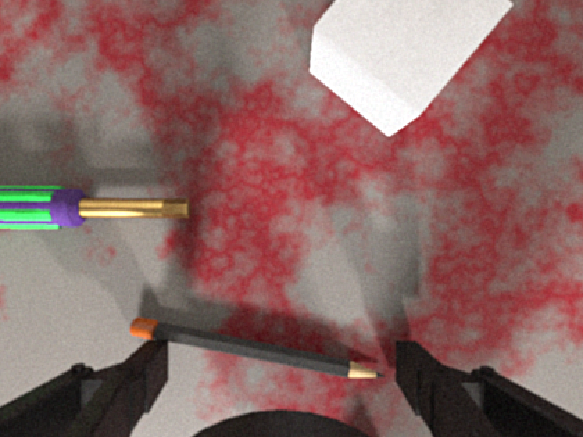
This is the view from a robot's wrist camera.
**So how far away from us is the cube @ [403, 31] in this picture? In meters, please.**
0.12

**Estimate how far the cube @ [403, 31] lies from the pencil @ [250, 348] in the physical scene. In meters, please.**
0.13

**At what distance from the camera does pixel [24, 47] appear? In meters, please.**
0.17

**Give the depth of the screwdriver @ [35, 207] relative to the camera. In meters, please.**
0.15

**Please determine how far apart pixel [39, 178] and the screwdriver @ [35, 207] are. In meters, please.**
0.02

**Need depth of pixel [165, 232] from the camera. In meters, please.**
0.17

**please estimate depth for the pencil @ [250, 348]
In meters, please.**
0.17

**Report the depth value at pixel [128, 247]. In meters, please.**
0.17

